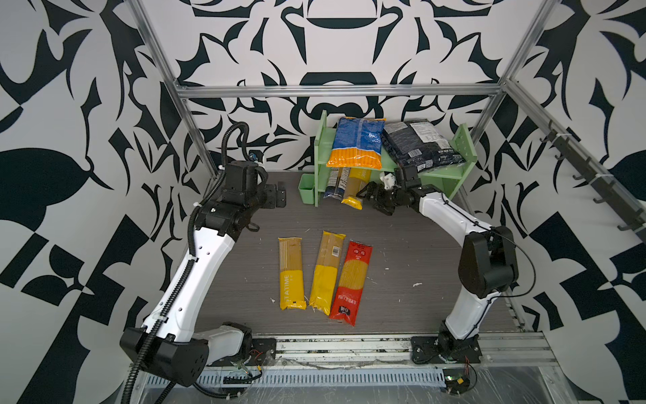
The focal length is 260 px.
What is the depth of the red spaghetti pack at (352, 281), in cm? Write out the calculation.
Physical span ≈ 8.8 cm
Opposite edges: (339, 278), (365, 284)
Apparent span = √((365 - 339)² + (284 - 278)²) = 27 px
Distance = focal length × physical span / apparent span = 260 × 8.8 / 27 = 84.7 cm
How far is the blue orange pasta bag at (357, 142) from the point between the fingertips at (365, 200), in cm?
20.9
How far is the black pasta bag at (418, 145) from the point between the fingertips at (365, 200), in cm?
25.9
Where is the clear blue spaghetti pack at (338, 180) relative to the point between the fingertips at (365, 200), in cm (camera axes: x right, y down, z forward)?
-9.4, -7.6, 6.0
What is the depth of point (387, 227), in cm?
103.9
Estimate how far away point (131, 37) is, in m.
0.779
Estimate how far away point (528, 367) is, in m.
0.728
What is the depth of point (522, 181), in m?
0.861
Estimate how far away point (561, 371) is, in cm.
72.3
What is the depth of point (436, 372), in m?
0.721
